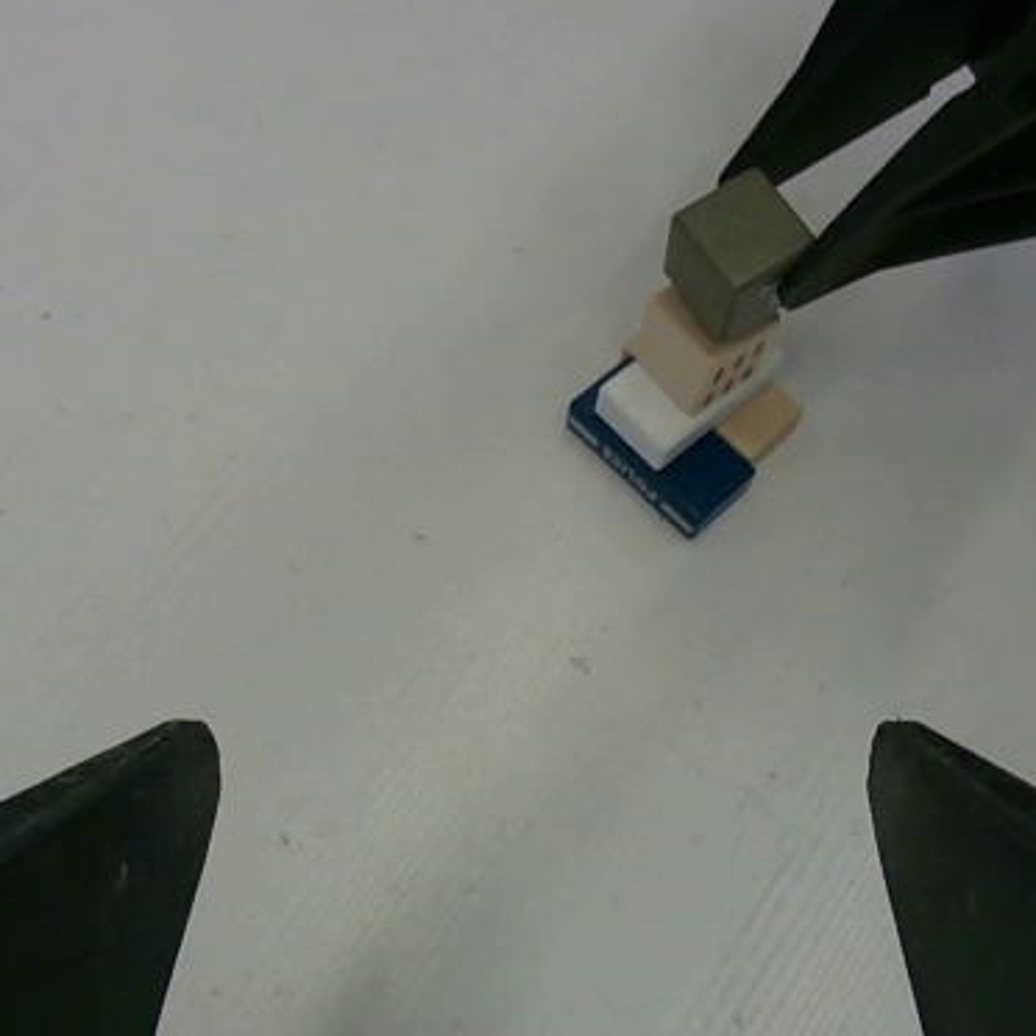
If you read the photo like a line of English text, does the tan cube located at 689,363 come before or after the middle?
(A) after (B) before
A

If objects in the photo were listed from top to bottom, which of the dark olive cube located at 736,238 or the blue block located at 700,485 would come later?
(A) the blue block (B) the dark olive cube
A

Which side edge of the image is the tan cube located at 689,363 close to, right or left?
(A) left (B) right
B

For someone behind the camera facing the same way, is the blue block located at 700,485 on their right-hand side?
(A) yes (B) no
A

With sorted(objs, key=lambda o: o.x), would the dark olive cube located at 736,238 appear after or before a detection at the image's centre column?
(A) after (B) before
A

